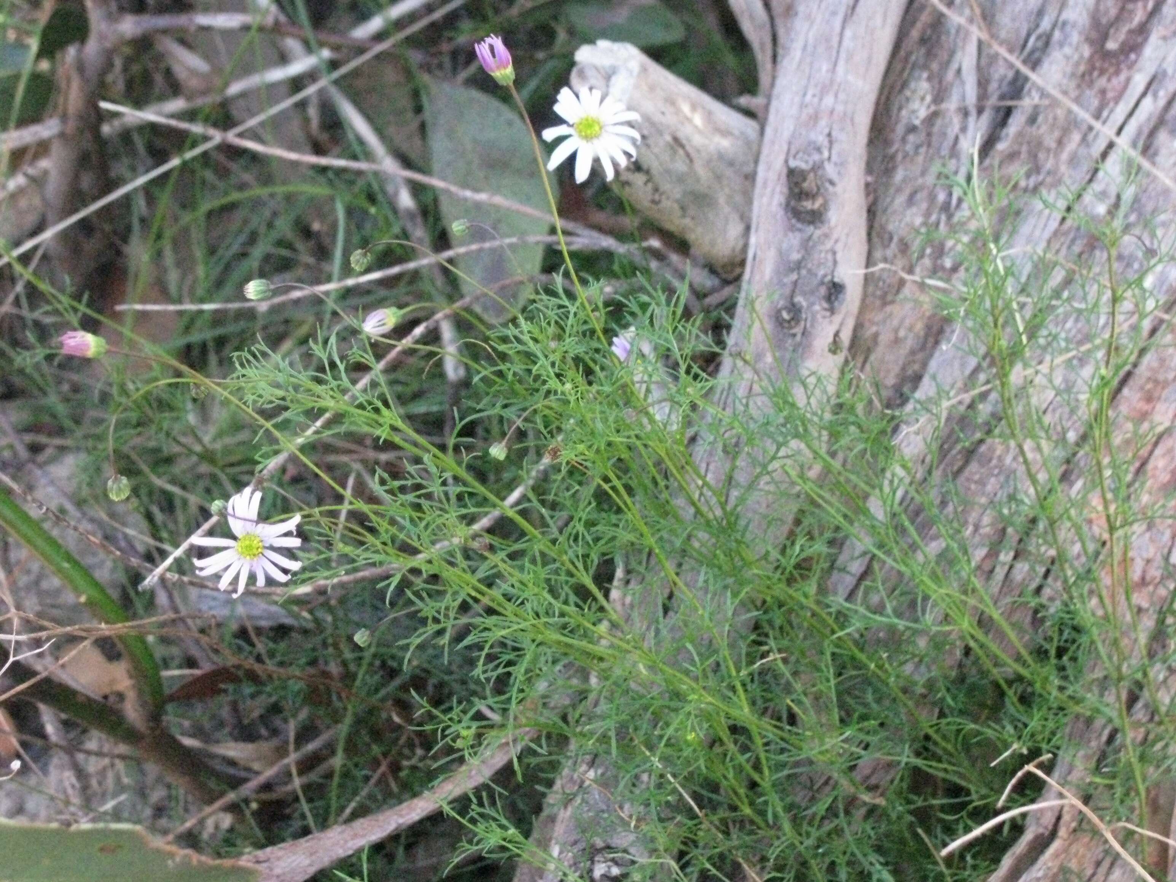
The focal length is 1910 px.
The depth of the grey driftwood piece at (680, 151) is 58 centimetres.
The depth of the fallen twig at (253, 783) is 59 centimetres.
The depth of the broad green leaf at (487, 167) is 69 centimetres.
